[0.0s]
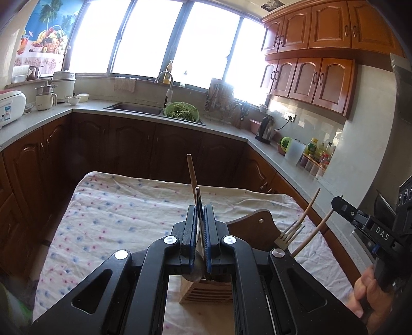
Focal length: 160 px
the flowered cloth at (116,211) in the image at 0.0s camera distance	34 centimetres
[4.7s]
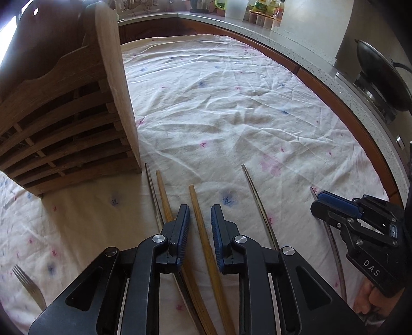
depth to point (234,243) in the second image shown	8 centimetres
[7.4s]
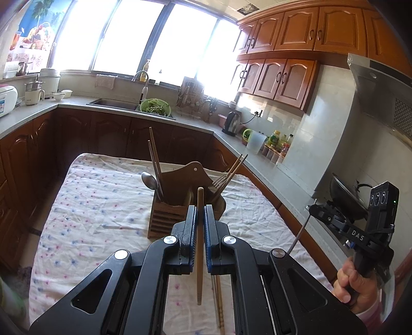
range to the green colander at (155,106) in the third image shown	140 centimetres
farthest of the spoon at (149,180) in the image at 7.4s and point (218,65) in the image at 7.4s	point (218,65) in the image at 7.4s
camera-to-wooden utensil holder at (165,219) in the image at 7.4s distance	31 centimetres
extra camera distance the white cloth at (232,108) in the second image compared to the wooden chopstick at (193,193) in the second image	6 centimetres
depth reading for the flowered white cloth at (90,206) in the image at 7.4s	34 centimetres
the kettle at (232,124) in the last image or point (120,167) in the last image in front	point (120,167) in the last image
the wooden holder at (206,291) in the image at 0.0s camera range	16 centimetres
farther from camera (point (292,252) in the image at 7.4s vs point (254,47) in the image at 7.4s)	point (254,47) in the image at 7.4s
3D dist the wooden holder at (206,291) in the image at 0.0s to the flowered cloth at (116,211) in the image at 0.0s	28 centimetres
